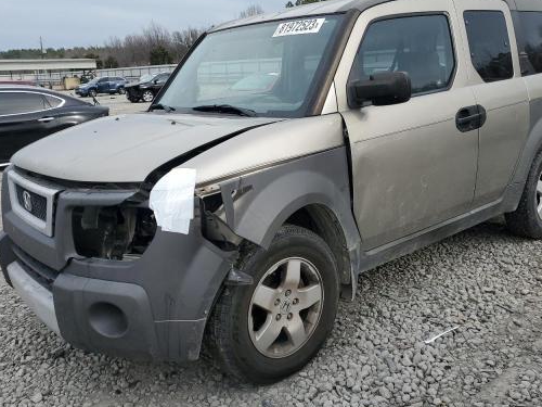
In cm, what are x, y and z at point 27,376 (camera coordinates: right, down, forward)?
(-134, 95, 307)

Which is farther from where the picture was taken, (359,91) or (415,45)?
(415,45)

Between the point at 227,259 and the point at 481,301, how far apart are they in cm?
203

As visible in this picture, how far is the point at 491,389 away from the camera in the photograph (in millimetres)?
2724

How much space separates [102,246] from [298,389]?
1.21 m

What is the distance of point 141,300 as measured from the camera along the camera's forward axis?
92.6 inches

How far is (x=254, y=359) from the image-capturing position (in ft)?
8.76

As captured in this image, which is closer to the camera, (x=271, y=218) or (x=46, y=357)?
(x=271, y=218)

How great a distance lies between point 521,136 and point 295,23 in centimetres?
199

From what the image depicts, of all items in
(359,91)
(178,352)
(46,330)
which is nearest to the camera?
(178,352)

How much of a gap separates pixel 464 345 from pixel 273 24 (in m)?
2.32

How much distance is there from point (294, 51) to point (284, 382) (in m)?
1.90

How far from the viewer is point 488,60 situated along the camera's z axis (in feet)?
13.1

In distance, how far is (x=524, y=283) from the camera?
3886 millimetres

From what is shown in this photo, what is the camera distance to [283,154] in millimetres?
2691

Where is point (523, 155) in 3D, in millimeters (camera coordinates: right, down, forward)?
(1943, -368, 4243)

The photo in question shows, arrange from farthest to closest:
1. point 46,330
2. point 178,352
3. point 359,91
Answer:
point 46,330
point 359,91
point 178,352

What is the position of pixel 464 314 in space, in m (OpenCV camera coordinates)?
(1.22, 0.70, 3.49)

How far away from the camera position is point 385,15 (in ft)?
11.1

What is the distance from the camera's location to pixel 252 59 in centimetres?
359

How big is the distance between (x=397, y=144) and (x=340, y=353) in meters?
1.23

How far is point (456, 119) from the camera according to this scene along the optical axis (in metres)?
3.58
